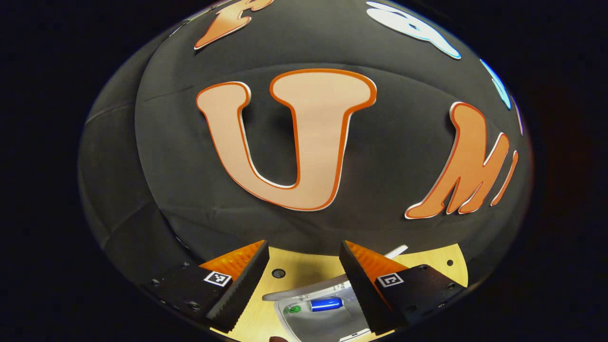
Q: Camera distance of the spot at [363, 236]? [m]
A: 0.389 metres from the camera.
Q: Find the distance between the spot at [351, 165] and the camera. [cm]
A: The spot at [351, 165] sits about 26.1 centimetres away.
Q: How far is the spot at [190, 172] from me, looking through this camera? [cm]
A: It's roughly 34.2 centimetres from the lens.
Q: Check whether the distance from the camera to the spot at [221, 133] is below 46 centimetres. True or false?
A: True
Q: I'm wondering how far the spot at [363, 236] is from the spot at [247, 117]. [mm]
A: Around 448 millimetres.
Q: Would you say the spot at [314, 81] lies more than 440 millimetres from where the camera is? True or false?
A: False
